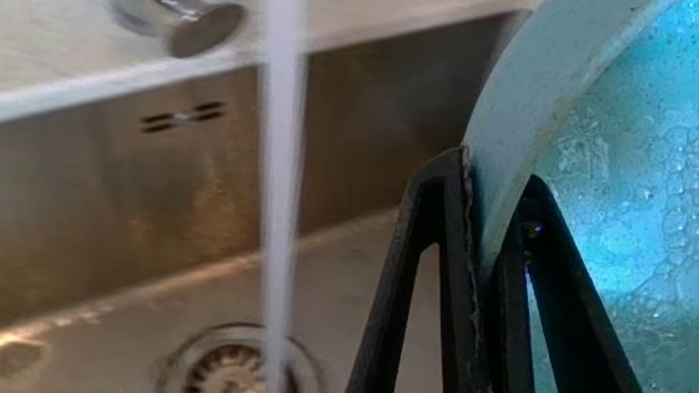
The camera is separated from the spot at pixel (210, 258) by 0.590 meters.
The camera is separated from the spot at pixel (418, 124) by 0.584 meters.
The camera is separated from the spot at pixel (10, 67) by 0.448 meters.
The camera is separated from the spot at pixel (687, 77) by 0.150 meters.
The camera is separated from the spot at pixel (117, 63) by 0.460 meters.
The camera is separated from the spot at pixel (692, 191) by 0.160 meters.
